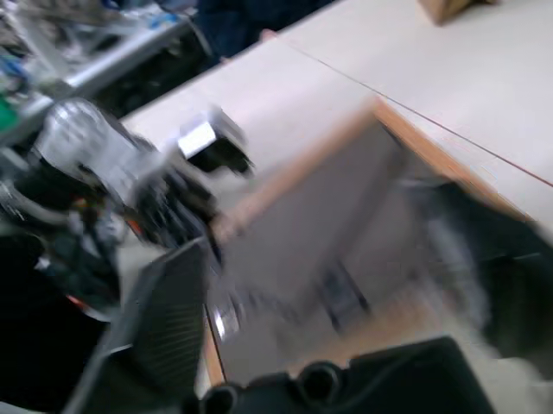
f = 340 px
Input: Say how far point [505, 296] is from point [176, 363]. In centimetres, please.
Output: 7.1
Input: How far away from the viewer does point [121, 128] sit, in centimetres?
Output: 28.8
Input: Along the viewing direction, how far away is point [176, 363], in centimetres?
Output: 7.8
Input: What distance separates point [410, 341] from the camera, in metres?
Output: 0.168
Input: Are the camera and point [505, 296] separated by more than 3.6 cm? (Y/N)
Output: Y
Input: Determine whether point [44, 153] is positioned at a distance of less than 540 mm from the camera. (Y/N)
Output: Y
